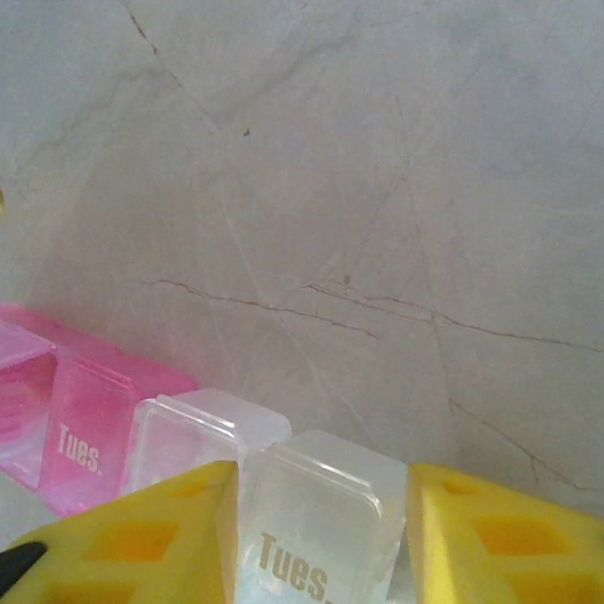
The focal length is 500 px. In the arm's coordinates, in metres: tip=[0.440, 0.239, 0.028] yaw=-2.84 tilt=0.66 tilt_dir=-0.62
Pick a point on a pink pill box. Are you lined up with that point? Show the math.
Pink pill box: pixel (63, 390)
Where the gripper would land if lowered straight down: (321, 490)
Gap right in the picture ≈ -0.064 m
Gap up in the picture ≈ 0.017 m
Picture right, in the arm's axes = (cos(yaw), sin(yaw)) = (cos(-2.84), sin(-2.84)) = (-0.955, -0.297)
Picture up, in the arm's axes = (-sin(yaw), cos(yaw)) = (0.297, -0.955)
Move = gap right × picture right + gap up × picture up = -0.064 × (-0.955, -0.297) + 0.017 × (0.297, -0.955) = (0.066, 0.003) m
New position = tip + move = (0.440, 0.239) + (0.066, 0.003) = (0.506, 0.242) m
Distance to move = √(0.066² + 0.003²) = 0.066 m
Lined up (within 0.02 m)? 0.066 ≥ 0.02, so no
